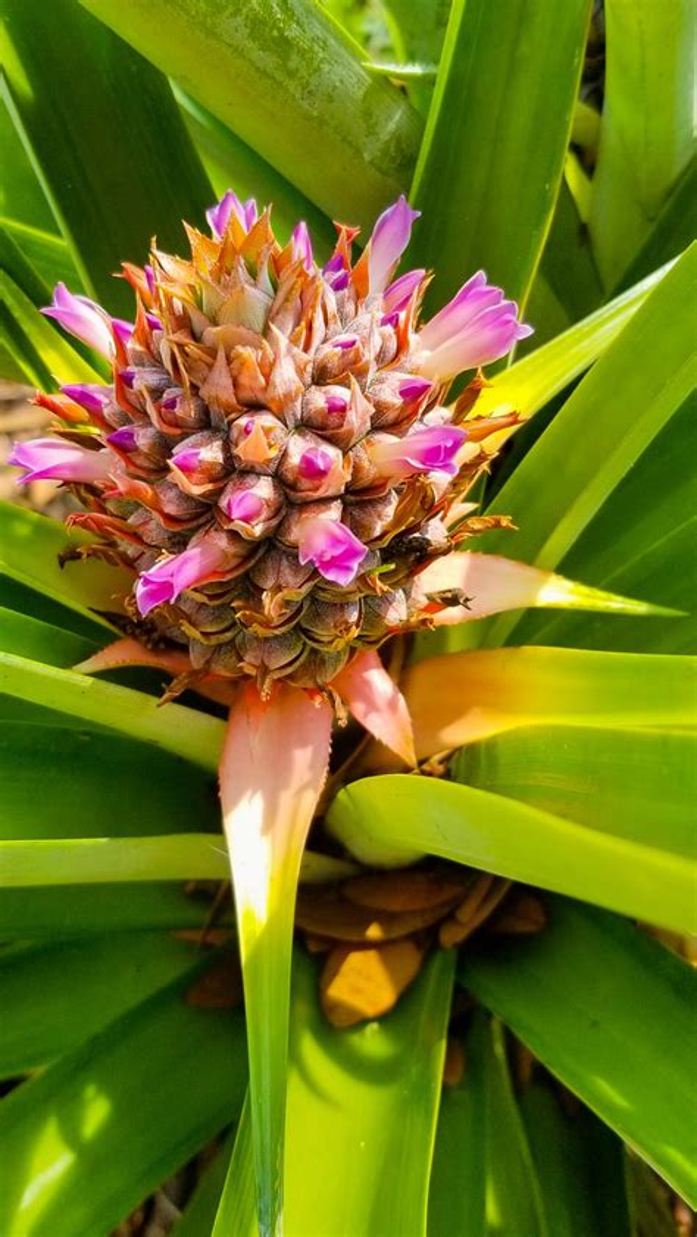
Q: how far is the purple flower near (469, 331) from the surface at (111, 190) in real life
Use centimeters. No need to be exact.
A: 10 cm
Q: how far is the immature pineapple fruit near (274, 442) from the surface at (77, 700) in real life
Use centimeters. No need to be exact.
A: 6 cm
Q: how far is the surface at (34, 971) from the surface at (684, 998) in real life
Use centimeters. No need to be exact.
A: 13 cm
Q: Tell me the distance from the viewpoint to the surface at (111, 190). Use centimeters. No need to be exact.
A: 33 cm
